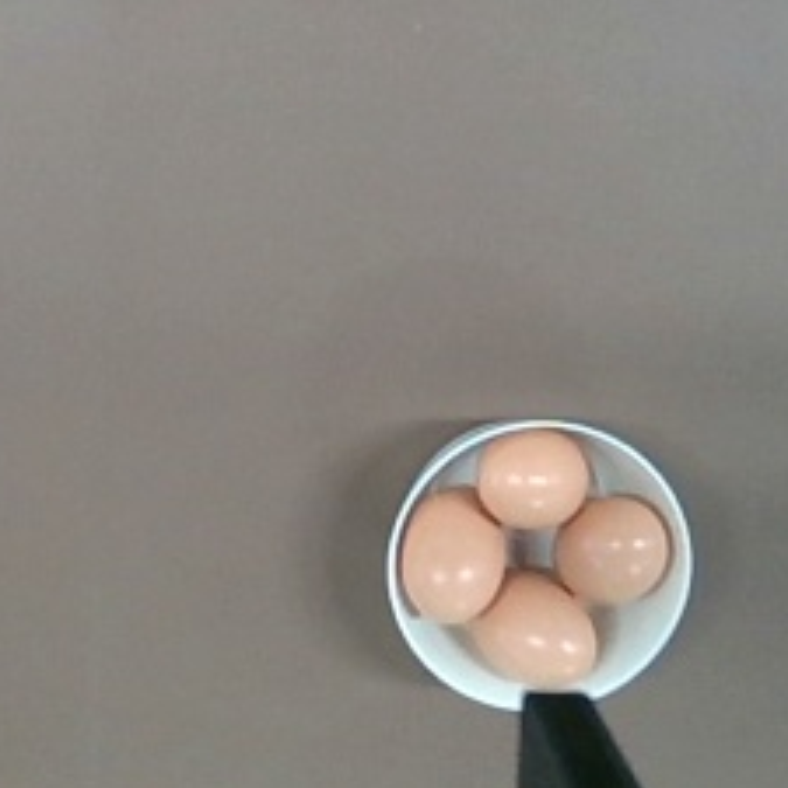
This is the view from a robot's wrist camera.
Q1. If the hand sits mid-frame, which side of it, right or left, has more room to spare because of the tan-brown egg seen at (614, 551)?
A1. left

Q2. Which direction, left or right, would you tug the bowl seen at (628, 632) to get it farther from the middle of the image?
A2. right

